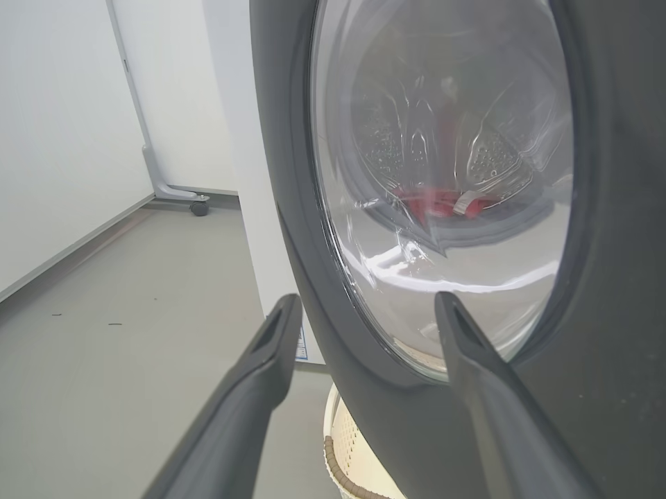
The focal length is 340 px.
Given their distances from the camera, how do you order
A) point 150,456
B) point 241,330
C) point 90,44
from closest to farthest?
point 150,456, point 241,330, point 90,44

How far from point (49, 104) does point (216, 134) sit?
37.8 cm

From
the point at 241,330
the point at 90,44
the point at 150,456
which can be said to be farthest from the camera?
the point at 90,44

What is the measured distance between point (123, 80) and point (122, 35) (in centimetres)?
11.2

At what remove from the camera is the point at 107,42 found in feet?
3.031

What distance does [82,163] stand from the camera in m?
0.920

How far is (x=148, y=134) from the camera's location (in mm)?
1088

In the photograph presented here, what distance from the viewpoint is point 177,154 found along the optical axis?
1.101 m

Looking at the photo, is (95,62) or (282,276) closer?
(282,276)

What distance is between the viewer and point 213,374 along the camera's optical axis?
54.2 cm

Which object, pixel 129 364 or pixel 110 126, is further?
pixel 110 126

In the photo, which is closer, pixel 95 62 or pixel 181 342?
pixel 181 342

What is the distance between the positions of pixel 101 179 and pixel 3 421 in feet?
2.295

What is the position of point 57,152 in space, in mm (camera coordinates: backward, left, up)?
(-858, 659, 232)

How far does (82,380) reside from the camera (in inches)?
20.01

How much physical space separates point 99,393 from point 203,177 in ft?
2.504

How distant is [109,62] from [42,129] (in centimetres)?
26.5

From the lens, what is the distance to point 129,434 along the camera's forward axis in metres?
0.456

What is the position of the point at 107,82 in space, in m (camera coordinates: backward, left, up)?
(-0.951, 0.596, 0.444)

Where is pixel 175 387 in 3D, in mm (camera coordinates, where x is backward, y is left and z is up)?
(-517, 234, -208)

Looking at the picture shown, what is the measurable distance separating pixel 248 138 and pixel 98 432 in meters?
0.431

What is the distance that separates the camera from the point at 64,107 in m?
0.858

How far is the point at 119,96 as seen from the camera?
3.246 ft
